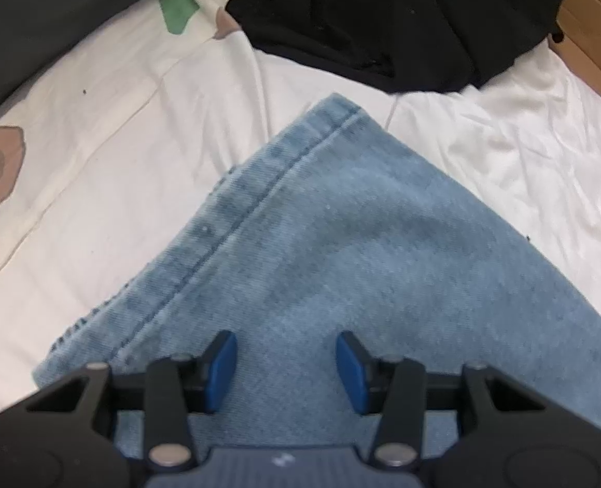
3D distance between the spot at pixel x=417, y=408 and the spot at pixel x=155, y=72: 261 mm
the spot at pixel x=417, y=408 distance to camera: 75 mm
Euclidean the spot at pixel x=462, y=33–the spot at pixel x=363, y=281: 207 mm
lens-to-spot at pixel x=86, y=218 distance: 199 mm
the spot at pixel x=451, y=266 camera range: 175 mm
